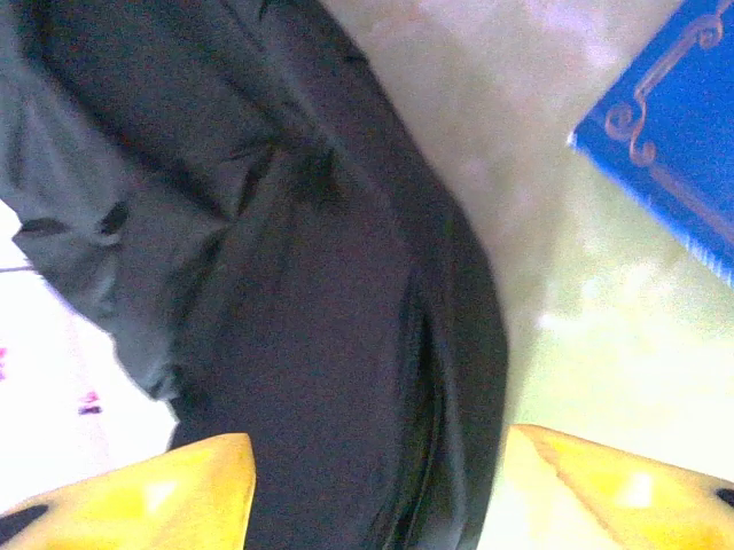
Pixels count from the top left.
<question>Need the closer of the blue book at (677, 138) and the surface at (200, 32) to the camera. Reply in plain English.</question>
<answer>Looking at the blue book at (677, 138) and the surface at (200, 32), the camera sits closer to the blue book at (677, 138).</answer>
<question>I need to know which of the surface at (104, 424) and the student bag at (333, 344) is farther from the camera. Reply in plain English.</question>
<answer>As for the surface at (104, 424) and the student bag at (333, 344), the farther away is the surface at (104, 424).</answer>
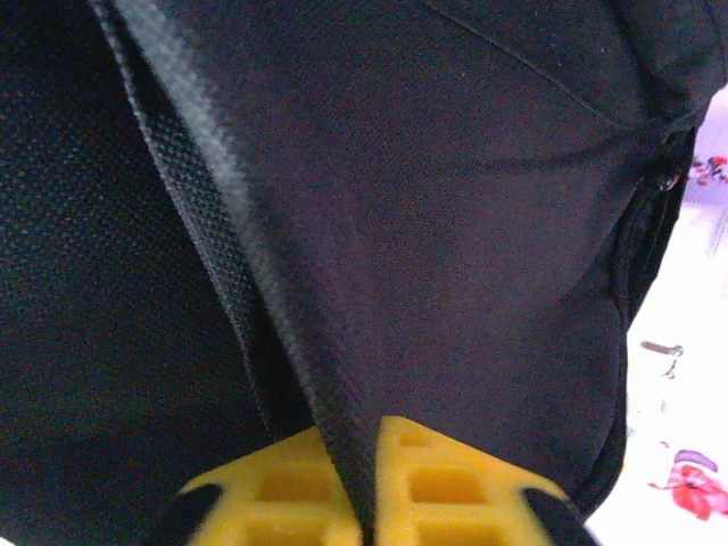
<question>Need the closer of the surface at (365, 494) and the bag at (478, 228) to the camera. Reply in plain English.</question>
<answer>Looking at the surface at (365, 494) and the bag at (478, 228), the camera sits closer to the surface at (365, 494).</answer>
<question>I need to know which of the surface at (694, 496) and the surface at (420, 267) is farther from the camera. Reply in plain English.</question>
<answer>As for the surface at (694, 496) and the surface at (420, 267), the farther away is the surface at (694, 496).</answer>
